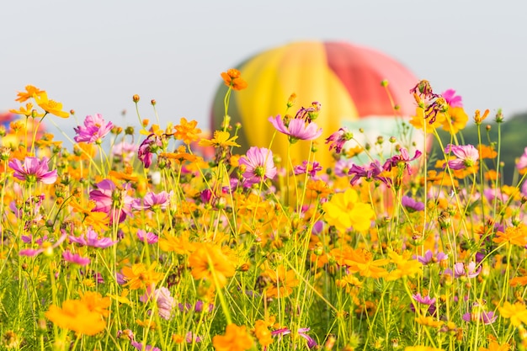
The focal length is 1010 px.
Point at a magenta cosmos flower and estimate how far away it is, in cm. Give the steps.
Location: (296, 129)
Endpoints: (268, 120), (321, 134)
Size in pixels = √((321 − 268)² + (134 − 120)²) = 55 px
True size ≈ 6.0 cm
Depth = focal length × true size ÷ size in pixels = 1010 × 6.0 ÷ 55 = 110.2 cm
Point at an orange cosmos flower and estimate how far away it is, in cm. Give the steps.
Location: (76, 317)
Endpoints: (48, 310), (105, 326)
Size in pixels = √((105 − 48)² + (326 − 310)²) = 59 px
True size ≈ 5.9 cm
Depth = focal length × true size ÷ size in pixels = 1010 × 5.9 ÷ 59 = 101.0 cm
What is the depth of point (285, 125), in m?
1.137
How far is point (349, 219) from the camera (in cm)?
104.9
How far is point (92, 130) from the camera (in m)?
1.173
